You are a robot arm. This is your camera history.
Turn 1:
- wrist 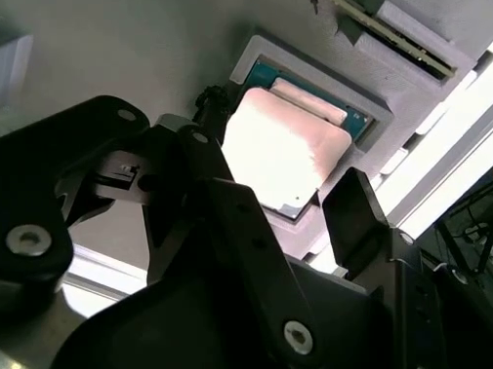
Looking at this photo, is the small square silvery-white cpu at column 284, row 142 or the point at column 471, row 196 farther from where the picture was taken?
point at column 471, row 196
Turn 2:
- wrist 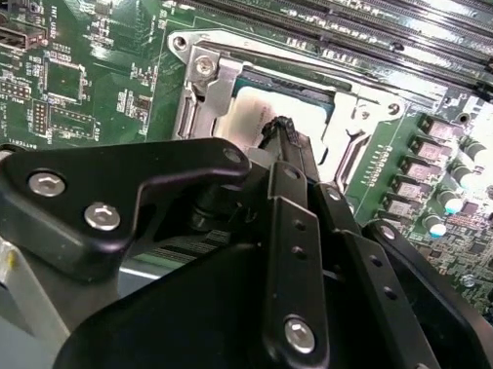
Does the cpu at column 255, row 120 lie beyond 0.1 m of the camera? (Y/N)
Y.
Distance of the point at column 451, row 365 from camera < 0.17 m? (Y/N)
Y.
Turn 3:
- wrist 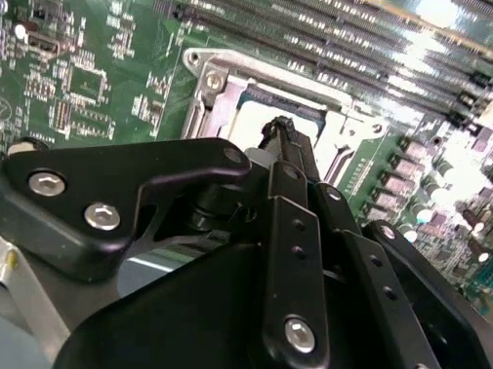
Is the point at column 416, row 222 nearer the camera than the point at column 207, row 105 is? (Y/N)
N.
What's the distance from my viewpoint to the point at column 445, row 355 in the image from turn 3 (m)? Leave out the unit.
0.095
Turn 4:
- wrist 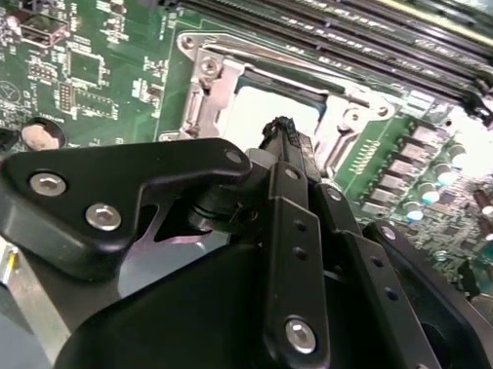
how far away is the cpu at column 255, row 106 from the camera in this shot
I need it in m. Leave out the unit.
0.179
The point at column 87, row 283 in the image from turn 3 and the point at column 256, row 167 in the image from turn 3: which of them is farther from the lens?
point at column 256, row 167 in the image from turn 3
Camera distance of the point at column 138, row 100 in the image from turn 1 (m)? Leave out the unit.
0.149
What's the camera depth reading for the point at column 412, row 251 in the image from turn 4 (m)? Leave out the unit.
0.116
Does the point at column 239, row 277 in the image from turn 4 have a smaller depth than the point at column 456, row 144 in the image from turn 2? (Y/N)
Y.
